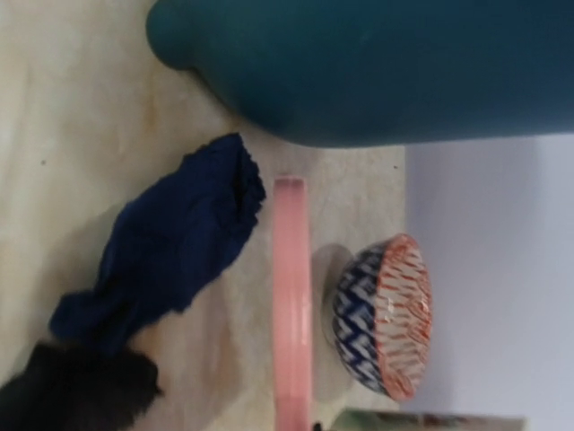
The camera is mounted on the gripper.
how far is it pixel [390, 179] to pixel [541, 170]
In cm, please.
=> I'd say 16.3 centimeters.
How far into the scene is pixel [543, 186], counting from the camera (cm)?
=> That's 43.7 centimeters.
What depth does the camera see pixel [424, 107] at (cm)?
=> I'd estimate 17.9 centimeters.
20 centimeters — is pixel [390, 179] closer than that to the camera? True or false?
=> false
